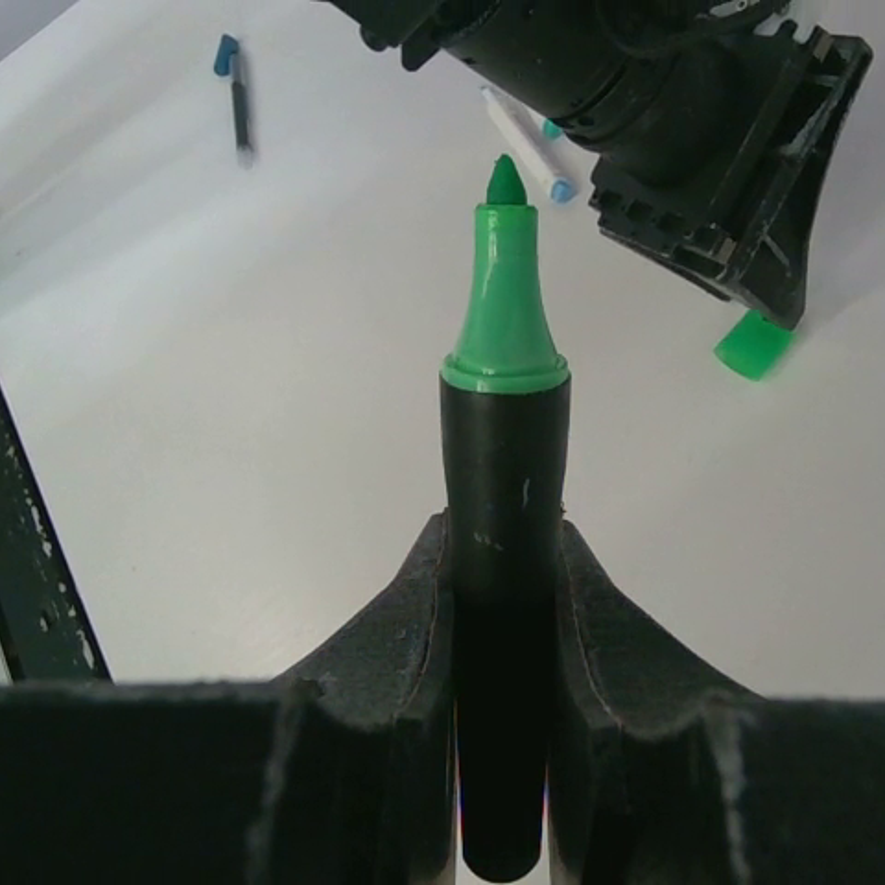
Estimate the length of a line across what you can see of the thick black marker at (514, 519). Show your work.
Physical size ≈ 1.4 cm
Edges: (448, 519), (561, 519)
Size in the image = 561 − 448 = 113 px
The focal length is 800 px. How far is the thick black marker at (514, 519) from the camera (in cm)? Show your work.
Distance = focal length × physical size / size in the image = 800 × 1.4 / 113 = 9.9 cm
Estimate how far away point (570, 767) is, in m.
0.077
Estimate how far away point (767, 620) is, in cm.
33.8
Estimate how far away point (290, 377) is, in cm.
46.1
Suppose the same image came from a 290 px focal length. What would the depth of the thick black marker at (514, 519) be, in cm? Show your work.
Distance = focal length × physical size / size in the image = 290 × 1.4 / 113 = 3.6 cm
